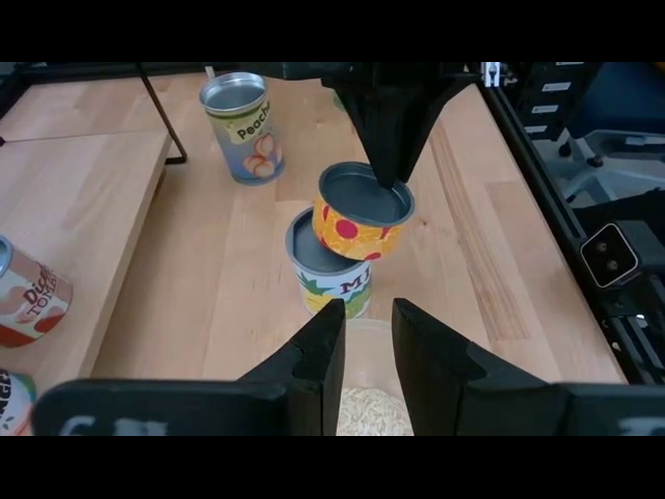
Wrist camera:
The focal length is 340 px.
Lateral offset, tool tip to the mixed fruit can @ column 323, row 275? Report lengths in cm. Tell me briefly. 1.9 cm left, more or less.
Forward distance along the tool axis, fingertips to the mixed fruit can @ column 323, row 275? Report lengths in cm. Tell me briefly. Around 10.8 cm to go.
